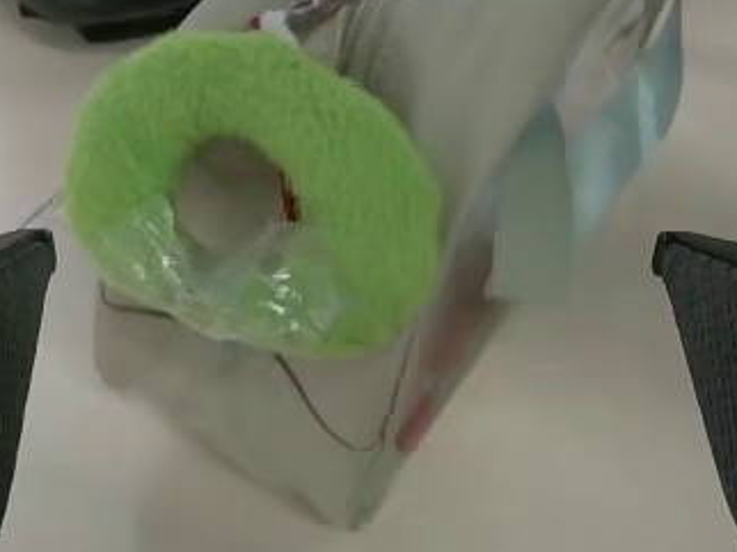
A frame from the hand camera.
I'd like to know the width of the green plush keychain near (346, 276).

75 mm

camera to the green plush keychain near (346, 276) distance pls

170 mm

